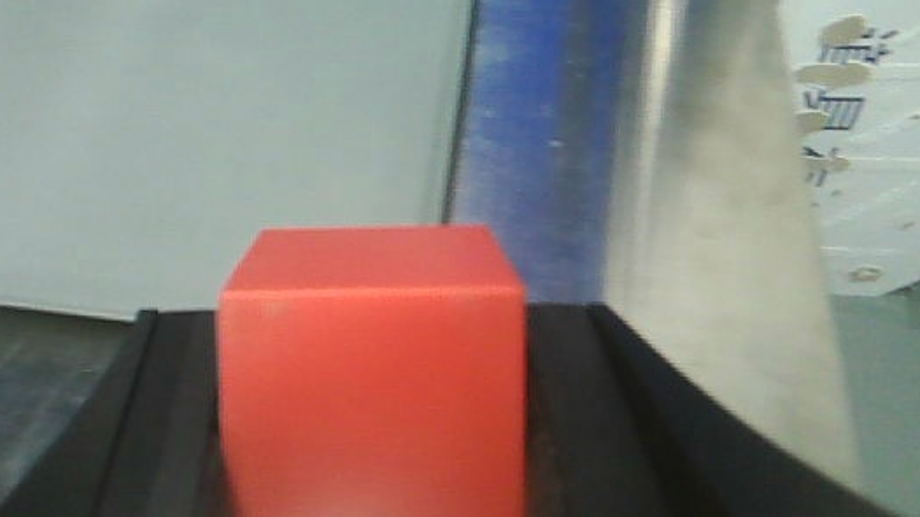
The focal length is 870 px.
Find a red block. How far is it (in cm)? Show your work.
Pixel: (372, 396)
Edges: (220, 405), (527, 403)
Span in the image = sqrt((527 - 220)^2 + (405 - 403)^2) = 307 px
Real span: about 3.3 cm
Distance from the camera = focal length * real span / span in the image = 870 * 3.3 / 307 = 9.4 cm
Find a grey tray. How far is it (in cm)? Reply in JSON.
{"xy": [127, 74], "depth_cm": 36.1}
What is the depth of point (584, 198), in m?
0.309
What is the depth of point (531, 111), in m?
0.336
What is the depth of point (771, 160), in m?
0.317
